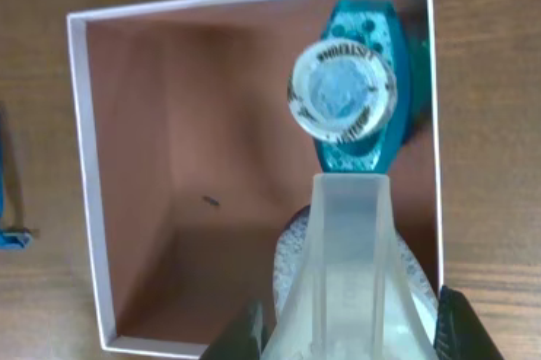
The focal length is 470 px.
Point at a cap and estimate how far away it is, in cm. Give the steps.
Location: (341, 86)
Edge pixels: (287, 91), (395, 91)
Span in the image = 395 − 287 = 108 px
True span ≈ 3.3 cm
Depth = focal length × true span ÷ span in the image = 470 × 3.3 ÷ 108 = 14.4 cm
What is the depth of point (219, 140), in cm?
34.2
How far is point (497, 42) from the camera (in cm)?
29.4
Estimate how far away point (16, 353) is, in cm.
40.2
